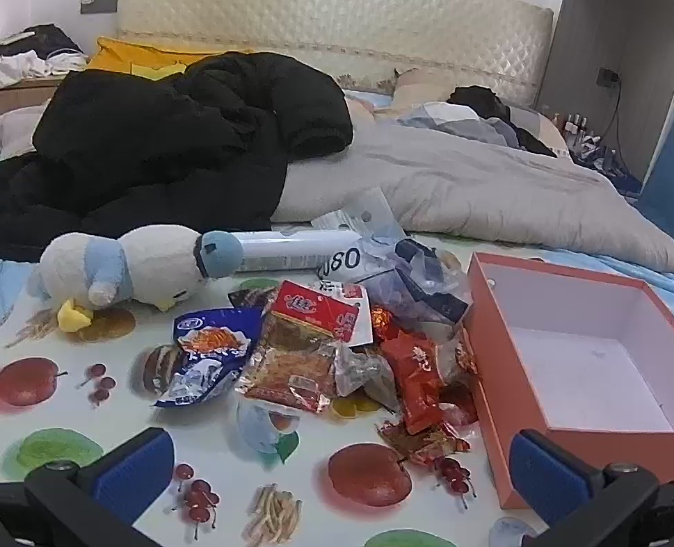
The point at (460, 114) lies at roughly 1520 mm from the camera.
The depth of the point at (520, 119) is 1813 mm.
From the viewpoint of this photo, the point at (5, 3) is 1582 mm away.
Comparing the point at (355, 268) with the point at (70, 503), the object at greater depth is the point at (355, 268).
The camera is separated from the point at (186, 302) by 704 mm.
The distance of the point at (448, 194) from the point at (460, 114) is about 618 mm.
